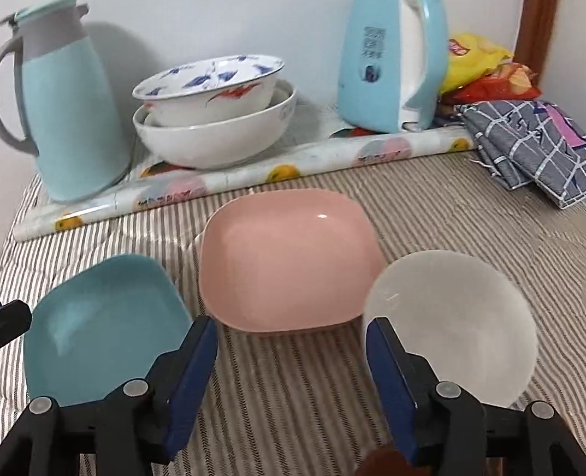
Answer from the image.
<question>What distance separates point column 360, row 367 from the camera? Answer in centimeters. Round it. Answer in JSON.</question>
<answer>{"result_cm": 23}</answer>
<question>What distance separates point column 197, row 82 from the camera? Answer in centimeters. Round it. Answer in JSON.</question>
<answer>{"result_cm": 42}</answer>
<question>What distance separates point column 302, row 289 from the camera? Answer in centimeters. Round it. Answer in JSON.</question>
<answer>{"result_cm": 28}</answer>
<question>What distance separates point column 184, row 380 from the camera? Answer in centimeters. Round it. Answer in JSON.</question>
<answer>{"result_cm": 8}</answer>
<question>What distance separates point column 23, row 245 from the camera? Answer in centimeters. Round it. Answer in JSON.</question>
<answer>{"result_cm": 31}</answer>
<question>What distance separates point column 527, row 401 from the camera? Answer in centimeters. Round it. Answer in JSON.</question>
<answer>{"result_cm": 19}</answer>
